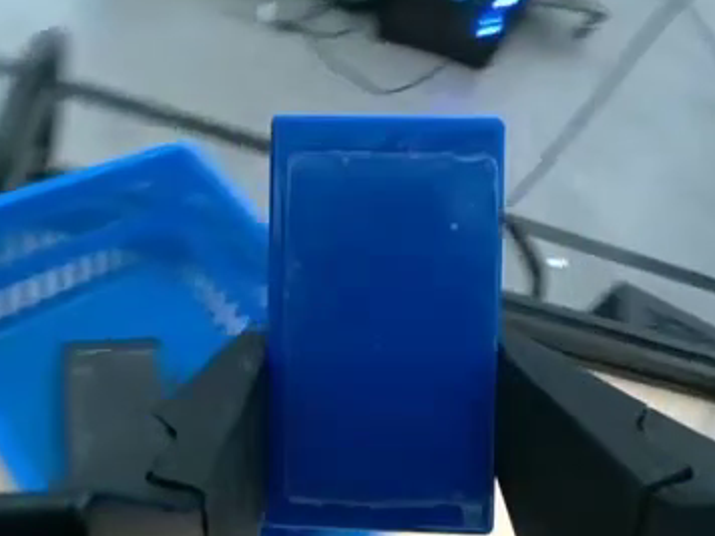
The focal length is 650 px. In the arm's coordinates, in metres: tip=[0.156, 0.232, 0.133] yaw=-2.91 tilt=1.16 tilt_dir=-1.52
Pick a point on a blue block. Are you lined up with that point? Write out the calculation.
Blue block: at (386, 322)
Where the gripper would land if it went straight down: (370, 351)
Offset right in the picture ≈ -0.005 m (measured in the arm's xy plane; from this camera angle, the point appears right of the landing spot)
Offset up in the picture ≈ -0.006 m (measured in the arm's xy plane; from this camera angle, the point appears above the landing spot)
Picture right, in the arm's axes = (cos(yaw), sin(yaw)) = (cos(-2.91), sin(-2.91)) = (-0.973, -0.230)
Picture up, in the arm's axes = (-sin(yaw), cos(yaw)) = (0.230, -0.973)
Move = offset right × picture right + offset up × picture up = -0.005 × (-0.973, -0.230) + (-0.006) × (0.230, -0.973) = (0.003, 0.007) m
New position = tip + move = (0.156, 0.232) + (0.003, 0.007) = (0.159, 0.239) m
Length of the move = √(0.003² + 0.007²) = 0.008 m
Lined up (within 0.02 m)? 0.008 < 0.02, so yes
